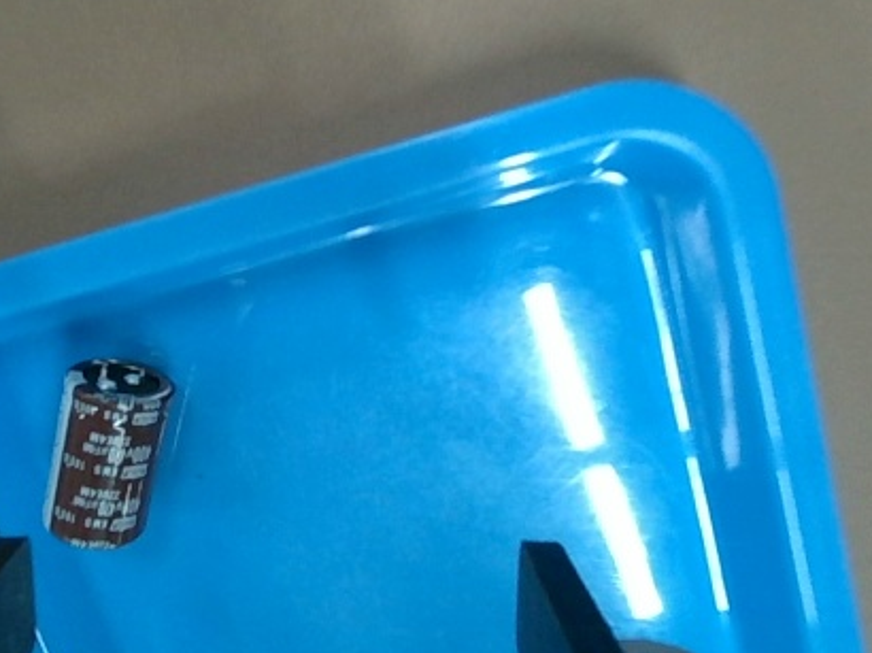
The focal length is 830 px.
1. Longest side of the dark brown capacitor — how long? Tell me briefly.
5.2 centimeters end to end.
2. The dark brown capacitor width? Tell me briefly.
Best guess: 2.7 centimeters.
3. If I drew a straight line from the dark brown capacitor @ (111, 447) to the tray @ (277, 211), how long would it be? Answer in a sentence.
It's about 7.9 centimeters.
4. depth of the tray
Answer in a sentence.
I'd say 20.1 centimeters.
5. What distance separates the dark brown capacitor from the camera? Answer in a sentence.
It's 21.9 centimeters away.
